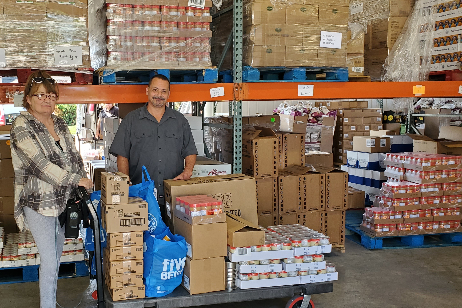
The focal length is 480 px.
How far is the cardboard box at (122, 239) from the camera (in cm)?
368.8
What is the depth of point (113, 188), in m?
3.643
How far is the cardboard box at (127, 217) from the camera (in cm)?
366.8
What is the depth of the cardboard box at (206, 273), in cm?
384.0
